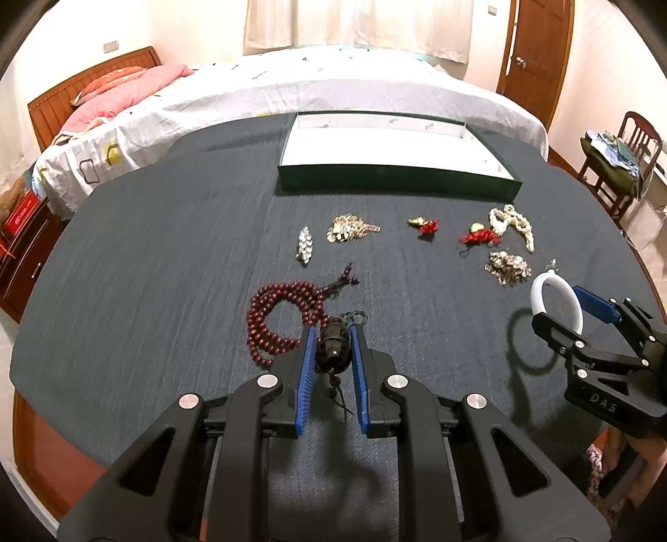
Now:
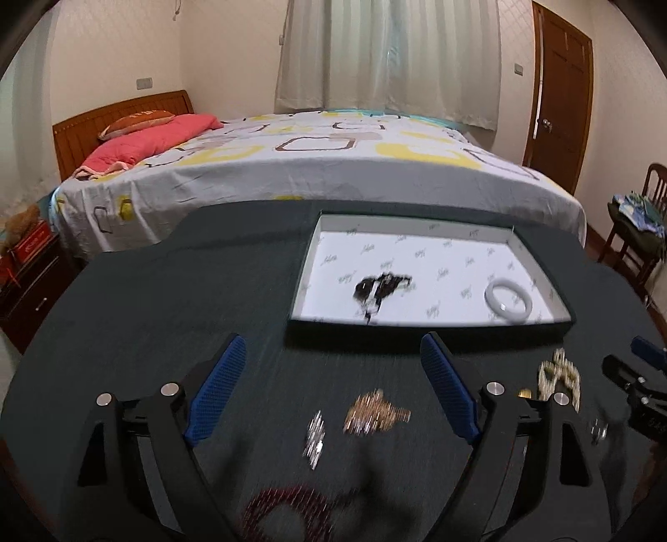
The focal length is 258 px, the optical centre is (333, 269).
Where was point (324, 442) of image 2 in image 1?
[312, 248]
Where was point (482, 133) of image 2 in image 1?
[452, 66]
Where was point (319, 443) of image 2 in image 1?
[308, 248]
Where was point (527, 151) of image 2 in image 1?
[499, 86]
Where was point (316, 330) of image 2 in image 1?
[301, 175]
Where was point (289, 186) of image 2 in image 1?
[267, 105]
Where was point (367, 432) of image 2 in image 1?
[347, 237]
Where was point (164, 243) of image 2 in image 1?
[160, 160]
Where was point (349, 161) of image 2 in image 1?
[320, 80]
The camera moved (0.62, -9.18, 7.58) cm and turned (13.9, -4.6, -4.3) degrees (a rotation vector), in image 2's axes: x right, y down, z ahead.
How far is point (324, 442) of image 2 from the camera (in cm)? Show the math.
Match in image 1: (312, 248)
Lens distortion: too large to triangulate
Depth ≈ 16.1 cm
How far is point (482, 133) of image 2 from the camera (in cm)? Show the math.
Match in image 1: (452, 66)
Lens distortion: too large to triangulate
Depth ≈ 156.5 cm
